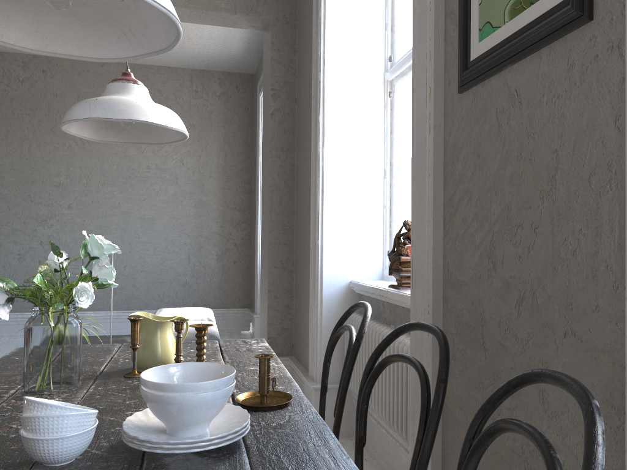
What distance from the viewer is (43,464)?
93 cm

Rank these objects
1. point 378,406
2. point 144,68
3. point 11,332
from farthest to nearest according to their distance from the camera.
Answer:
point 144,68
point 11,332
point 378,406

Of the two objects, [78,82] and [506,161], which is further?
[78,82]

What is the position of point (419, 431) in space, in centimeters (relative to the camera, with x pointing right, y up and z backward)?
(18, -43, -118)

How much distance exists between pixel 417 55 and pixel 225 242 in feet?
17.8

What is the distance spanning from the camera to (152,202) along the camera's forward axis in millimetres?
6648

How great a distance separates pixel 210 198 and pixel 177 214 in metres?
0.45

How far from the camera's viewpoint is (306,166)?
364cm

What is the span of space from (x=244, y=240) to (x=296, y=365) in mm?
3475

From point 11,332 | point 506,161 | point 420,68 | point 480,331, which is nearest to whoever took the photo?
point 506,161

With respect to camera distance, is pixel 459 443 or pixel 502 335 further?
pixel 459 443

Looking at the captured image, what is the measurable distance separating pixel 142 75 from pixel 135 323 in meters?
5.83

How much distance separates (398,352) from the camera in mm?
2285

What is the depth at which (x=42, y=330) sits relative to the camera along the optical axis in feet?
4.37

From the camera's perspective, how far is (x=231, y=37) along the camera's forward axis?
226 inches

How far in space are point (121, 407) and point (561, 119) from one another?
116cm

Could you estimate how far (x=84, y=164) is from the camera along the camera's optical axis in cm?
646

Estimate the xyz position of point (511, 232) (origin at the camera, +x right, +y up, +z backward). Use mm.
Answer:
(409, 5, -1271)

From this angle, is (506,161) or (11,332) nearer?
(506,161)

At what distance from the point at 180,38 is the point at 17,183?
6.37 m

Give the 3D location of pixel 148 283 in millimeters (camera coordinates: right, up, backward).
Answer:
(-2301, -594, -6622)

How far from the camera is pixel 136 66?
21.7ft

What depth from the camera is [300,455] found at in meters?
0.98
